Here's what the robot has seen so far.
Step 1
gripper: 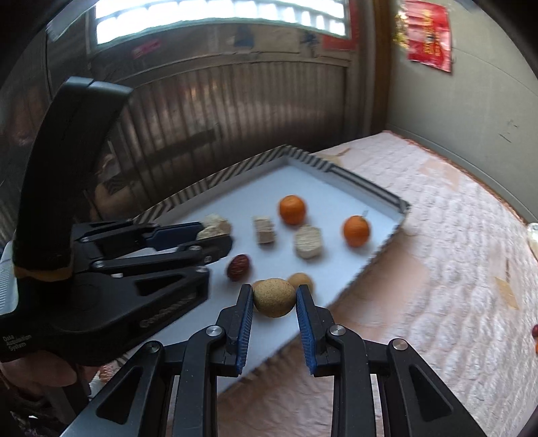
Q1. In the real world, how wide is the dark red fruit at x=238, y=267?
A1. 22 millimeters.

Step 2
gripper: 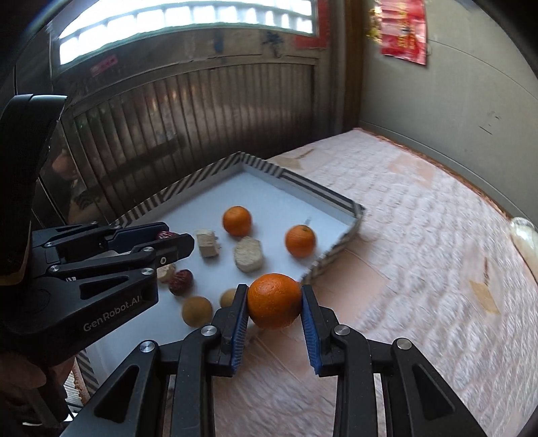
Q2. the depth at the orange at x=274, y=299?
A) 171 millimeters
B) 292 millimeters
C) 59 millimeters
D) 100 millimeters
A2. D)

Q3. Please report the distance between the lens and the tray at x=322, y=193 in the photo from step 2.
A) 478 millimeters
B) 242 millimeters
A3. B)

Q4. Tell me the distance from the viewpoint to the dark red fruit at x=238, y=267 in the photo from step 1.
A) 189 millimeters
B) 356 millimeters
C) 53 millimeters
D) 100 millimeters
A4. A)

